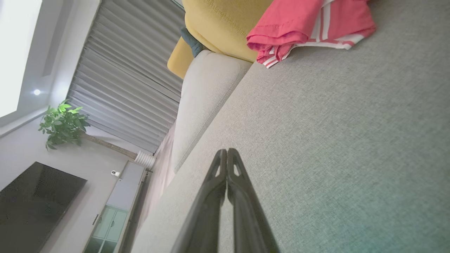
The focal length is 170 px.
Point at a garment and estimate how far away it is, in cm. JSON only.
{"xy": [309, 24], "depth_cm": 17.1}
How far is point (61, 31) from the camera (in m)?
2.717
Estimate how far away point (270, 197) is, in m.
0.176
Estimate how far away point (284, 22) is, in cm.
20.6
